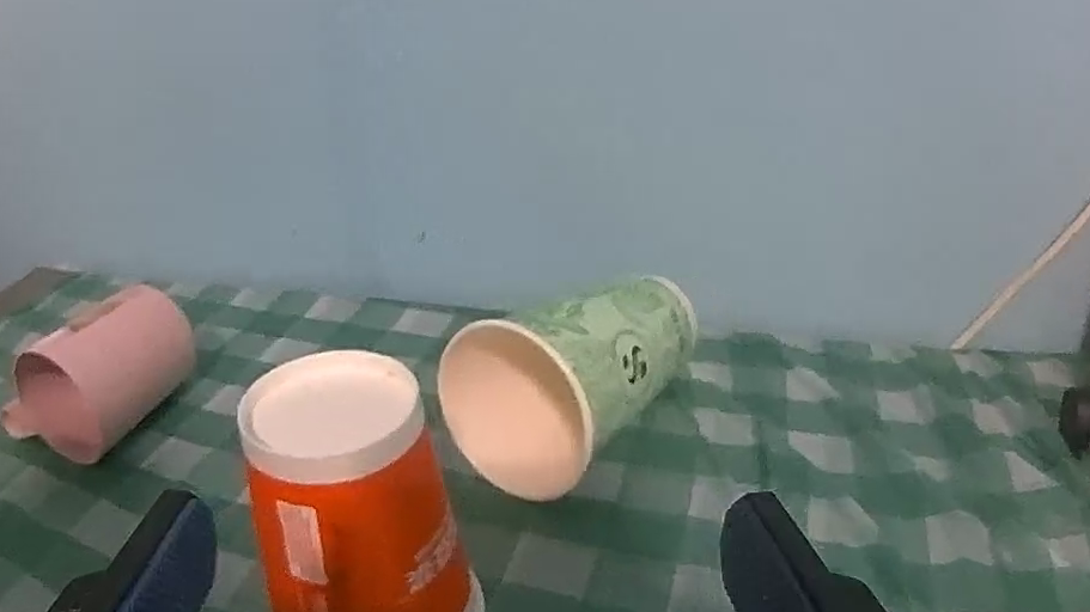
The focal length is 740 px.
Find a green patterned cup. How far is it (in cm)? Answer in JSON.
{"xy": [536, 389], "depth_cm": 34.0}
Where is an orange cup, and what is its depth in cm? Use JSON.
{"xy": [377, 605], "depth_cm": 22.5}
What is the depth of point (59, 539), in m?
0.31
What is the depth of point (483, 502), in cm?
33.4
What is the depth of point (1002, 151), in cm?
34.9
